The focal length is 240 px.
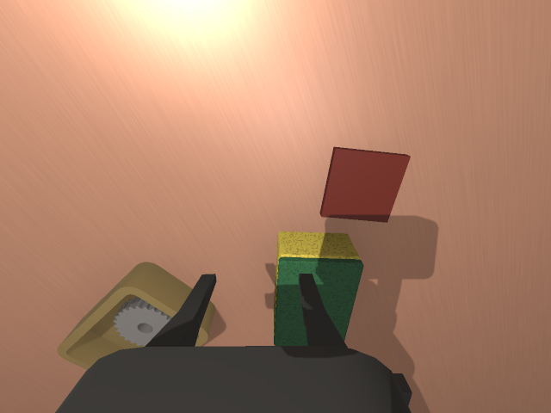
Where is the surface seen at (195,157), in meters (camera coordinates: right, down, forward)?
(-0.056, -0.035, 0.170)

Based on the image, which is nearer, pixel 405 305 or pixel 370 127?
pixel 370 127

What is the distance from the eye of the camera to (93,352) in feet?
0.77

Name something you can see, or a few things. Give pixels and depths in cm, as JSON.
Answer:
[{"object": "gear", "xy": [134, 320], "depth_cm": 22.1}, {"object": "tile", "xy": [362, 184], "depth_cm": 17.3}, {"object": "tray", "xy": [104, 334], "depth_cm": 24.7}, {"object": "sponge", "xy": [329, 274], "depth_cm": 16.6}]

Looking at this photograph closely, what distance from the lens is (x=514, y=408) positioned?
12.61 inches

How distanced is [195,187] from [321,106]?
0.349ft

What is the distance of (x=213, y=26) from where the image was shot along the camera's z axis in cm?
13.7

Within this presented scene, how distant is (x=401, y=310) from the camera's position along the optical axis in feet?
0.78

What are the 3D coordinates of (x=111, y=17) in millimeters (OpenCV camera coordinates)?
(-92, -106, 135)

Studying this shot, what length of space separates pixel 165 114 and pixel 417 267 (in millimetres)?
237

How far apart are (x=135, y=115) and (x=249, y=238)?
0.391 ft

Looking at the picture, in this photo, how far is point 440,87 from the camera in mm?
152

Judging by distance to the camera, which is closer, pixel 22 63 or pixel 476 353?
pixel 22 63

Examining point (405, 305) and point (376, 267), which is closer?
point (376, 267)

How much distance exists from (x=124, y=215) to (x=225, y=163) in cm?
9.4

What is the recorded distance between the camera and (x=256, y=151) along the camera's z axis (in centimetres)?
16.9

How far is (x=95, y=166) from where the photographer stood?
17.3 centimetres

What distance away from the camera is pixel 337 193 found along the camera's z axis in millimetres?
176
